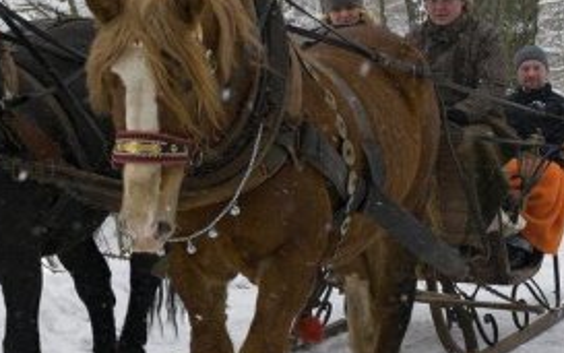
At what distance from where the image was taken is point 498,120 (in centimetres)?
617

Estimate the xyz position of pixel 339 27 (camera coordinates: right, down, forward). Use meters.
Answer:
(0.30, -0.79, 5.82)

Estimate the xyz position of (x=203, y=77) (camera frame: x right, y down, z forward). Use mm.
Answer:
(-243, -306, 3313)

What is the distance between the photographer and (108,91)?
3368 millimetres

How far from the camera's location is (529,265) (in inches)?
254

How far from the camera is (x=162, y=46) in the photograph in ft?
10.7

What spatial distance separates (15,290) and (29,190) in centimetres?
38

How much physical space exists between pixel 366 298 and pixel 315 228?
5.65ft

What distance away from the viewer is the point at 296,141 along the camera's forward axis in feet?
12.6

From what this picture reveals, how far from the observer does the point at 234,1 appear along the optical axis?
139 inches

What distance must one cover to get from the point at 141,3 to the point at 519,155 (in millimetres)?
3583

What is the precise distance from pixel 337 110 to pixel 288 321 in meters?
0.91

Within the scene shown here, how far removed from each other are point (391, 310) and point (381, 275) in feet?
0.61

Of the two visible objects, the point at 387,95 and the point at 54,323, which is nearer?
the point at 387,95

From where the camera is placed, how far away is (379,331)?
500 cm

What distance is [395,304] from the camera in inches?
199

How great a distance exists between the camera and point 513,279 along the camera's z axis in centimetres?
616

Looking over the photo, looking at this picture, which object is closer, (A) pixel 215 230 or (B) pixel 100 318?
(A) pixel 215 230

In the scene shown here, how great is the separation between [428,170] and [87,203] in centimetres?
191

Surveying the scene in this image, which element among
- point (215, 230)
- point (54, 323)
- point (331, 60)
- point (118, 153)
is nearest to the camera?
point (118, 153)

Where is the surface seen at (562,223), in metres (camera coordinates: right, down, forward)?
(1.60, 0.28, 6.38)

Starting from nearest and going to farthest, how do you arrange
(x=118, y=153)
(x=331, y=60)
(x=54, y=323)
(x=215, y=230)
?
(x=118, y=153), (x=215, y=230), (x=331, y=60), (x=54, y=323)
